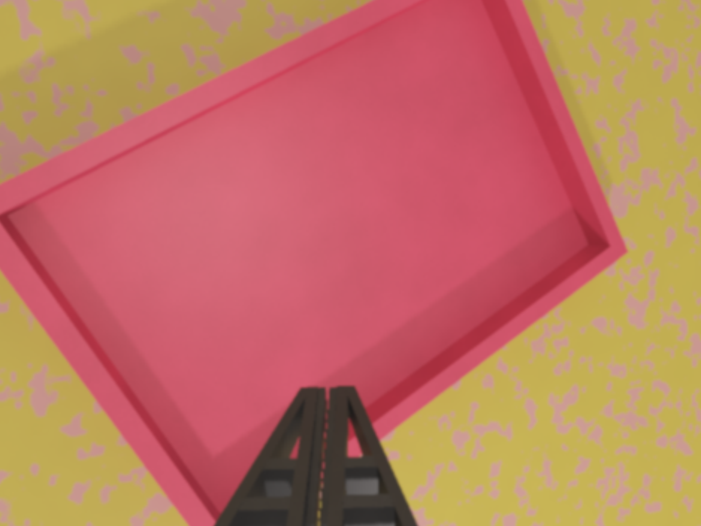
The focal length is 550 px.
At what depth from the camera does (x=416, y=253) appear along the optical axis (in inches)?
8.42

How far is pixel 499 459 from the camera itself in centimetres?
24.0

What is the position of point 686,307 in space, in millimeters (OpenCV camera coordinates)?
(166, 22, 267)

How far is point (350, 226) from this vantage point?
0.670 ft

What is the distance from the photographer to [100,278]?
0.588ft

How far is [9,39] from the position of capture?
0.548ft

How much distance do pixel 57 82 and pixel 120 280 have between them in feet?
0.212

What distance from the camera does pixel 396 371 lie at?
0.216m

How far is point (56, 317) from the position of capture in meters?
0.164

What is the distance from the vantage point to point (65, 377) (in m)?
0.182

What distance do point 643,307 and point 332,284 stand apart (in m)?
0.156

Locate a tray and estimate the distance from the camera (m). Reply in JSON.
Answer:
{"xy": [311, 229], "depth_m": 0.200}

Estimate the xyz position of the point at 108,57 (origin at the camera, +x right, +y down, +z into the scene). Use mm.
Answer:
(-77, -66, 176)

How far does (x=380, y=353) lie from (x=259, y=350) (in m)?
0.047

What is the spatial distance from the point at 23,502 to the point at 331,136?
0.157m
